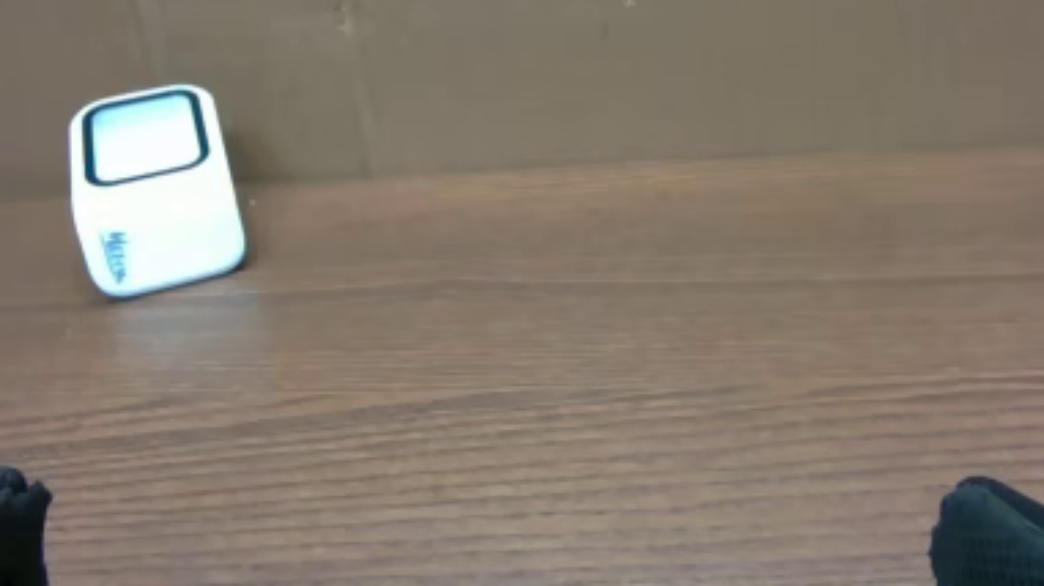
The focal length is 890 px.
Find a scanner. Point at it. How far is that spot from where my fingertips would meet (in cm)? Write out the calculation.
Where the fingertips would meet: at (511, 519), depth ~ 9.5 cm
Scanner: at (160, 190), depth ~ 51.4 cm
Ahead = object depth - fingertip depth = 51.4 - 9.5 = 41.9 cm
Right of the fingertips ~ -20.4 cm
Down from the fingertips ~ -3.7 cm
Distance = sqrt(ahead**2 + right**2 + down**2) = sqrt(41.9**2 + (-20.4)**2 + (-3.7)**2) = 46.7 cm
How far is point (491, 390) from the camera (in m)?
0.416
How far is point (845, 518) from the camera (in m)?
0.326
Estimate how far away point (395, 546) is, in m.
0.334
